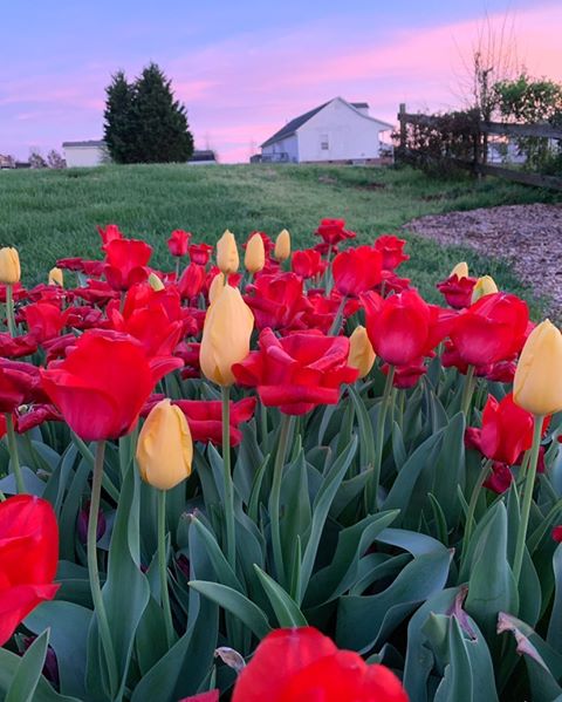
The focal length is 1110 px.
Q1. I'm about to grab the red tulip at x=104, y=383. How wide is it, in inches?
A1. 3.8 in

Q2. Tell me the actual length of the tulip bud at x=225, y=335. Measure in inches.
A2. 2.9 in

Q3. What's the distance to the flower stem at x=94, y=567 from the camera position, in inches?
A3. 32.6 in

Q4. Hey, how wide's the tulip bud at x=225, y=335, in inches?
A4. 1.4 in

Q5. Report the depth value at the tulip bud at x=225, y=335. Measure in inches.
A5. 32.8 in

Q6. Along the viewing direction, how far away is the red tulip at x=104, y=383, in inches?
A6. 32.4 in

